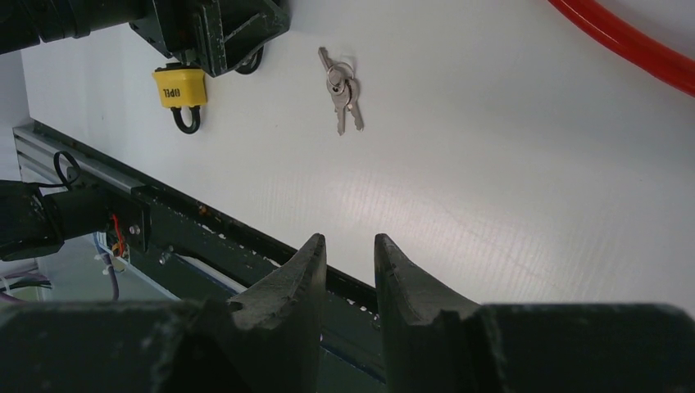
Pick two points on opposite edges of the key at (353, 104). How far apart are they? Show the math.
Real size ~ 3.7 cm
Edge pixels: (350, 78), (356, 129)
Apparent size = sqrt((356 - 350)**2 + (129 - 78)**2) = 51 px
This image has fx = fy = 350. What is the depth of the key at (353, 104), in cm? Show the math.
Distance = focal length * real size / apparent size = 350 * 3.7 / 51 = 25.4 cm
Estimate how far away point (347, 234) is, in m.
0.30
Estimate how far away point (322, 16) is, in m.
0.27
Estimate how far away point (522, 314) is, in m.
0.03
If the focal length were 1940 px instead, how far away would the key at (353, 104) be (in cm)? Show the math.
Distance = focal length * real size / apparent size = 1940 * 3.7 / 51 = 140.7 cm
